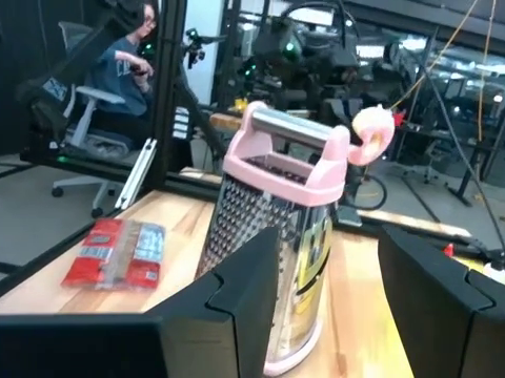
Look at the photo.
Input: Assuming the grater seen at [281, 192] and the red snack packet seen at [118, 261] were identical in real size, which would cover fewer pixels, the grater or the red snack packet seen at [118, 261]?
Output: the red snack packet
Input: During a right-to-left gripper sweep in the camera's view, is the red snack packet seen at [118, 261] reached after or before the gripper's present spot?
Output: after
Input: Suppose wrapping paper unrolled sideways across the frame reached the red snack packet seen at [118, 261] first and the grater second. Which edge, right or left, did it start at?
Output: left
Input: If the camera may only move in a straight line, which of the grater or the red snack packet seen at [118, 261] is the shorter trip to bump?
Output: the grater
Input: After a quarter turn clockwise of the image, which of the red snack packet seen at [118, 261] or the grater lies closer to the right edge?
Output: the grater
